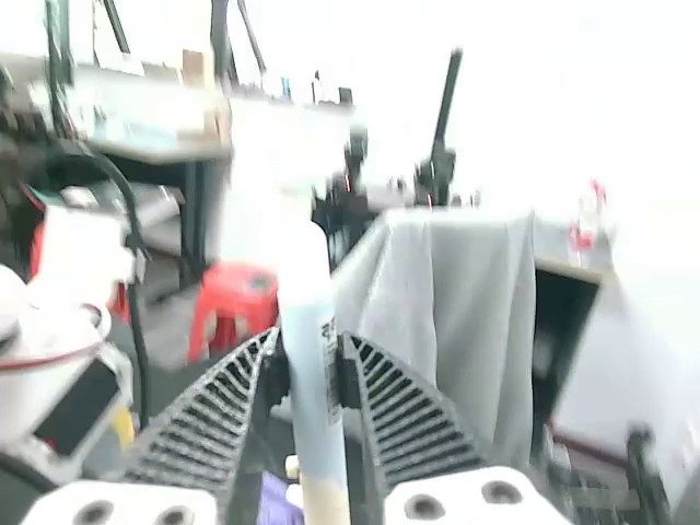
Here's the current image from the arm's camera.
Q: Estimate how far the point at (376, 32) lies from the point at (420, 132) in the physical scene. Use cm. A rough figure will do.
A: approx. 43 cm
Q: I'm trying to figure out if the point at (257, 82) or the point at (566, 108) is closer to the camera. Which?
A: the point at (566, 108)
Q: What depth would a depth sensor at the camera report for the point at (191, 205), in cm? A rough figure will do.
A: approx. 229 cm
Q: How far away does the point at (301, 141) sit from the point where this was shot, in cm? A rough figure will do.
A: approx. 216 cm
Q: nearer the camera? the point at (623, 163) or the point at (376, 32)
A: the point at (623, 163)
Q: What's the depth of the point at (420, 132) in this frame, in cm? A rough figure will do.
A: approx. 193 cm
